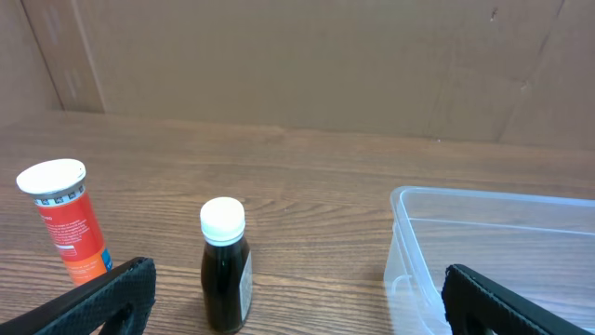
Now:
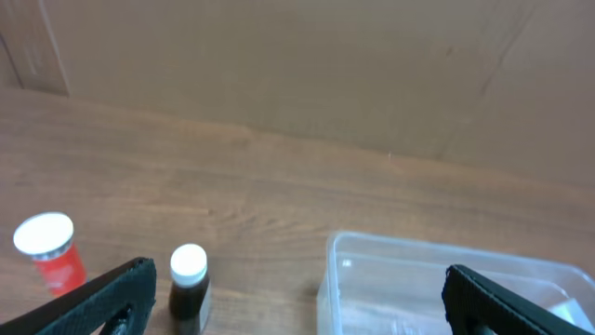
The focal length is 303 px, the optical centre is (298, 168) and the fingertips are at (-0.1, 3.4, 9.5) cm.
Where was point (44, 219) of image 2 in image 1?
[54, 162]
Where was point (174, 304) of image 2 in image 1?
[206, 275]
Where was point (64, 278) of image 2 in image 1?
[76, 239]
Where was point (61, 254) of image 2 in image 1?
[71, 201]
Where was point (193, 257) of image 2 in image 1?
[229, 210]
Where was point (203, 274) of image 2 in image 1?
[241, 230]
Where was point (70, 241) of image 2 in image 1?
[81, 186]
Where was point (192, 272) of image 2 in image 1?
[227, 227]
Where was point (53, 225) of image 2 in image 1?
[62, 168]
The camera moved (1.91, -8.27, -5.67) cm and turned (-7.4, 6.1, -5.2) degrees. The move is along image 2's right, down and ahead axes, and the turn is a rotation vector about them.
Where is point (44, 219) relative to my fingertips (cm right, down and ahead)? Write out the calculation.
Same point in image 1: (54, 162)
Lens distortion: small
With the camera's turn undone = (54, 162) rotated by (7.4, -6.1, 5.2) degrees = (-6, 93)
Parallax in y = 93 − 219 = -126 px
Pixels from centre = 93 − 168 = -75 px
Depth = (focal length × move down − pixels from centre × move ahead) ÷ parallax = (303 × (-8.27) − (-75) × (-5.67)) ÷ (-126) = (-2505.81 − 425.25) ÷ (-126) = -2931.06 ÷ (-126) = 23.3 cm
Right of the camera ≈ -19.9 cm
Down from the camera ≈ 4.0 cm
From the fingertips = (right, down, depth) − fingertips = (-19.9, 4.0, 23.3) − (-0.1, 3.4, 9.5) = (-19.8, 0.6, 13.8) cm
Between the fingers? no
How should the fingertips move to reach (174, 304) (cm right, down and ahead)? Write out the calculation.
Same point in image 1: (206, 275)
Lens distortion: small
With the camera's turn undone = (206, 275) rotated by (7.4, -6.1, 5.2) degrees = (166, 226)
Parallax in y = 226 − 304 = -78 px
Pixels from centre = 226 − 168 = 58 px
Depth = (focal length × move down − pixels from centre × move ahead) ÷ parallax = (303 × (-8.27) − 58 × (-5.67)) ÷ (-78) = (-2505.81 − (-328.86)) ÷ (-78) = -2176.95 ÷ (-78) = 27.9 cm
Right of the camera ≈ -11.6 cm
Down from the camera ≈ 12.7 cm
From the fingertips = (right, down, depth) − fingertips = (-11.6, 12.7, 27.9) − (-0.1, 3.4, 9.5) = (-11.5, 9.3, 18.4) cm
Between the fingers? no
